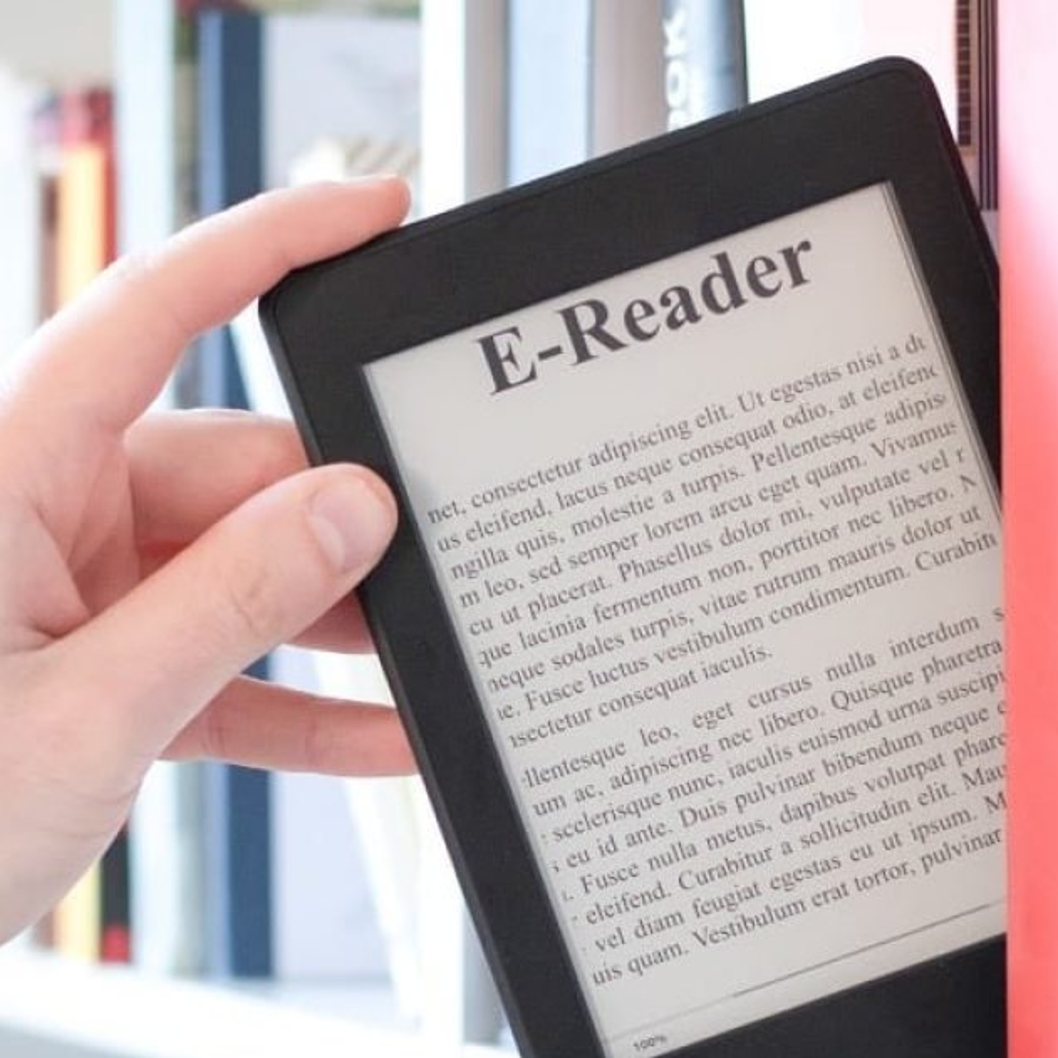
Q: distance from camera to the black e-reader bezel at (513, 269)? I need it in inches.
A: 28.7 inches.
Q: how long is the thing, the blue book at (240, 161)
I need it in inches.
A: 8.9 inches.
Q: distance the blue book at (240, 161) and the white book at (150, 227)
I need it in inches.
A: 1.2 inches.
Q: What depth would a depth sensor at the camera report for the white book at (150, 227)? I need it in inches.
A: 40.6 inches.
